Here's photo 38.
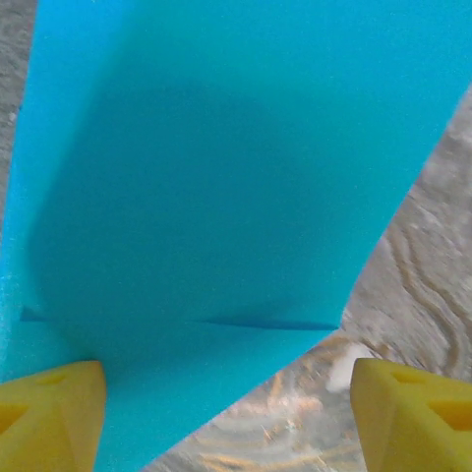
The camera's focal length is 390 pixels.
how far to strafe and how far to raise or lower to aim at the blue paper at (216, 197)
Left: 0.2cm and up: 4.2cm
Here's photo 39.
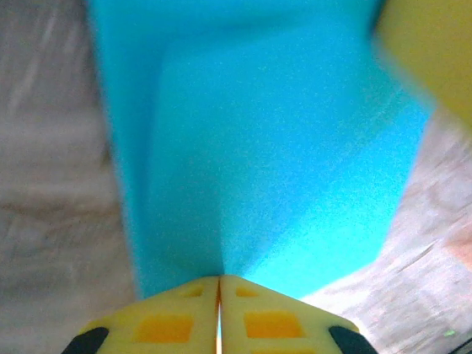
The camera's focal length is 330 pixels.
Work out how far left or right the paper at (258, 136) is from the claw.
Right: 0.9cm
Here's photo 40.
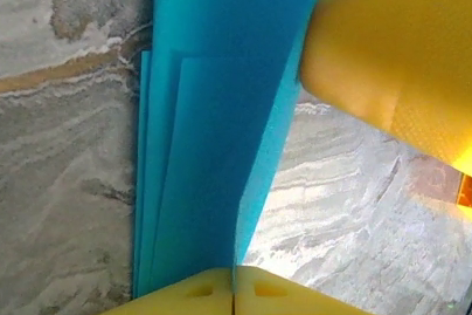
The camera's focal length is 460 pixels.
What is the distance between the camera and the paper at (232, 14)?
About 7.4cm
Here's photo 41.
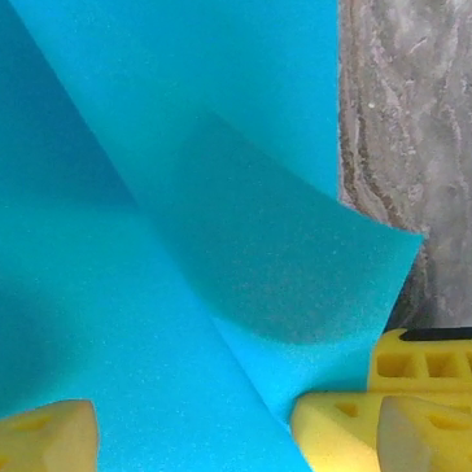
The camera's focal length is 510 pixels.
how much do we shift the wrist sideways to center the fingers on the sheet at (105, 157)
Left: 2.4cm
